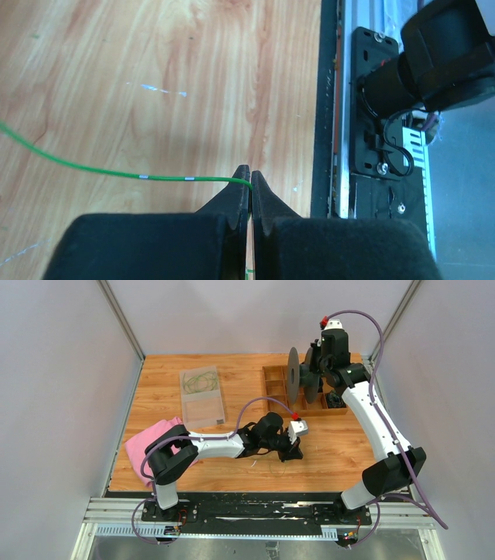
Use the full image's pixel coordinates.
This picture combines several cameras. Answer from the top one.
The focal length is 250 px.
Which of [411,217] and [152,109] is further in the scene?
[411,217]

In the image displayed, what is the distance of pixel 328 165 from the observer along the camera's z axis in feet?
0.96

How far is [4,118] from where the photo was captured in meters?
0.20

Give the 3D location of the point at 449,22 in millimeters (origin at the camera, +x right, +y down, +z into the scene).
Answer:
(149, -91, 187)

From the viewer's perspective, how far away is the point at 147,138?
0.751 ft

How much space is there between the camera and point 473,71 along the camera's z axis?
179mm

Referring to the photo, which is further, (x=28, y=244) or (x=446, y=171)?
(x=446, y=171)

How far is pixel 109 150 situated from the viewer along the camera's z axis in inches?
8.54

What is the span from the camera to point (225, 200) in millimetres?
93

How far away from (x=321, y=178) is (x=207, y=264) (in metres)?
0.26

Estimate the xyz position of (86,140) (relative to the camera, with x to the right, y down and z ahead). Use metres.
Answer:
(-0.142, -0.002, 0.214)

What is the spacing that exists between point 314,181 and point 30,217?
0.25 m

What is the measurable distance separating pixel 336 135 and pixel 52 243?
0.29m

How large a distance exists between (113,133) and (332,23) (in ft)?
1.00

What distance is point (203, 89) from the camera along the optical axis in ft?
0.84

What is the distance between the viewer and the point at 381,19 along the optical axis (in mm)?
364

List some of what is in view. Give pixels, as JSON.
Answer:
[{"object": "thin green cable", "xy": [117, 173]}]

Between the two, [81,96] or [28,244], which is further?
[81,96]
